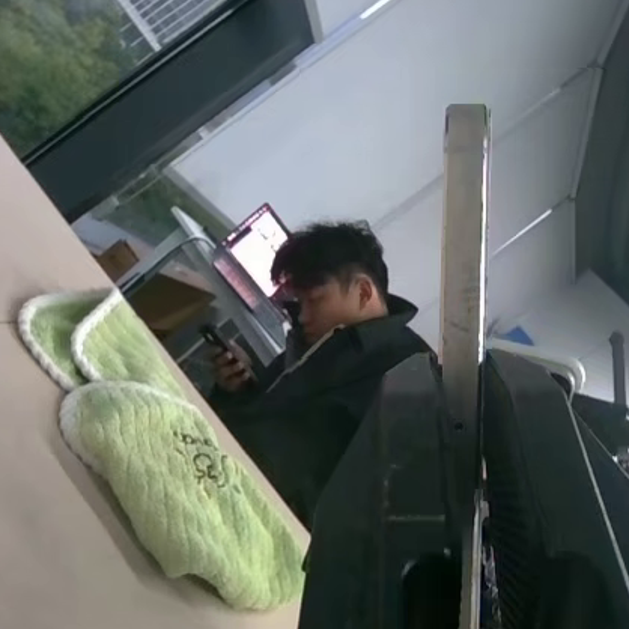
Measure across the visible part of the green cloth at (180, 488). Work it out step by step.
Real size ≈ 27.2 cm
Edge pixels: (44, 296), (265, 608)
Size in the image = √((265 - 44)² + (608 - 296)²) = 382 px
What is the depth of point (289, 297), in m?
1.072
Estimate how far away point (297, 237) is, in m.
1.089
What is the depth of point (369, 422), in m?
0.077
